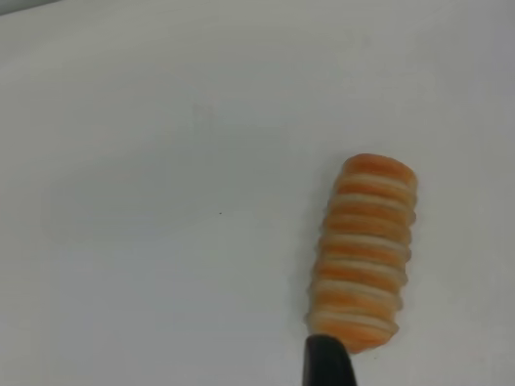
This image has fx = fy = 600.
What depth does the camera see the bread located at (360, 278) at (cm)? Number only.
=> 41.3
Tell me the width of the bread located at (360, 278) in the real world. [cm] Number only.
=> 6.1
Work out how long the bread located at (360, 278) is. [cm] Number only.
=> 14.3
